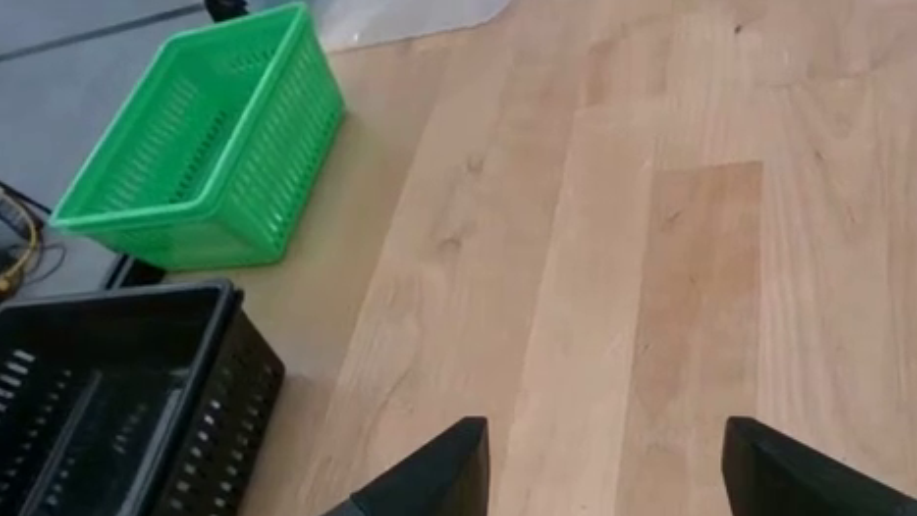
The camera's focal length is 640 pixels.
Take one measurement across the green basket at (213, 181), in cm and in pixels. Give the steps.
True size ≈ 11.8 cm
Edges: (132, 95), (314, 173)
Size in the image = sqrt((314 - 132)^2 + (173 - 95)^2) = 198 px
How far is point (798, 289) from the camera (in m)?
0.242
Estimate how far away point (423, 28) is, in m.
0.423
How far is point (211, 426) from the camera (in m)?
0.255
